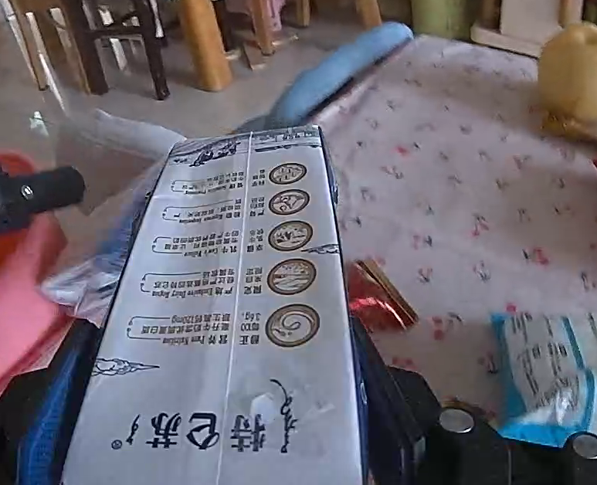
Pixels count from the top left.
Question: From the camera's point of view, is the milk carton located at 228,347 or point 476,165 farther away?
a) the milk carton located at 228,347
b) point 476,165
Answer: b

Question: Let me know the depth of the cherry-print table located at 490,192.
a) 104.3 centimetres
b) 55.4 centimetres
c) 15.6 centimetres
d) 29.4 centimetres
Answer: d

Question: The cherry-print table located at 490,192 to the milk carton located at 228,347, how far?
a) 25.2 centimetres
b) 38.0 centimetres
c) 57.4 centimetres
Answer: a

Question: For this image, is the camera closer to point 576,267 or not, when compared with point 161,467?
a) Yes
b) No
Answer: b

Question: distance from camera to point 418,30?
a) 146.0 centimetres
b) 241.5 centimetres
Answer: a

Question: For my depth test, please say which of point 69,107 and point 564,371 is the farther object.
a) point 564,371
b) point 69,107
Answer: b

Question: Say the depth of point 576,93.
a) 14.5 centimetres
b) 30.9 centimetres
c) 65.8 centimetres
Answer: b

